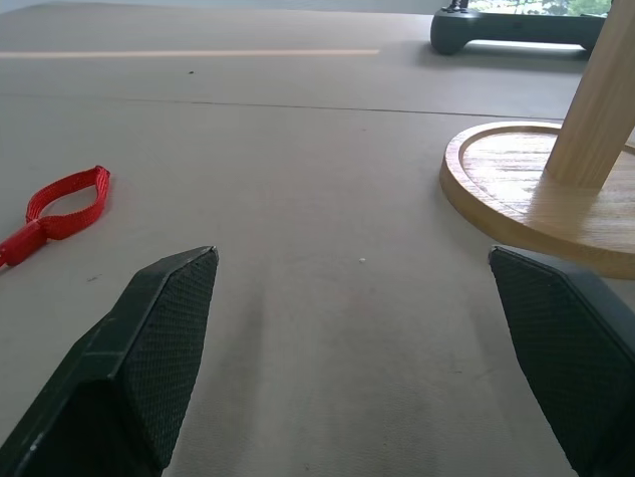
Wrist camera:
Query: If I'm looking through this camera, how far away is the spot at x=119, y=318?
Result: 65 millimetres.
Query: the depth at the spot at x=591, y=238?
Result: 156 millimetres.
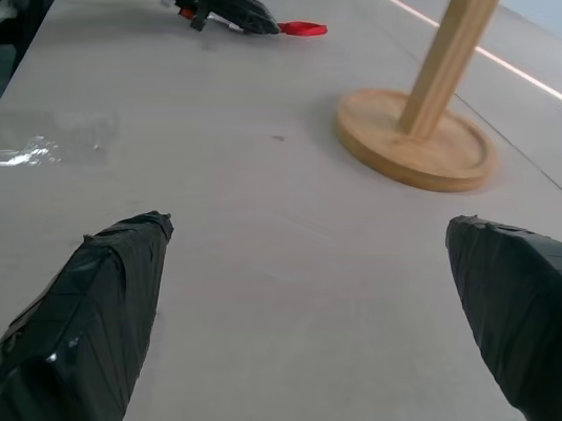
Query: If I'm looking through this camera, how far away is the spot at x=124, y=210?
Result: 209 millimetres.
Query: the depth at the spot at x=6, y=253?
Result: 176 millimetres.
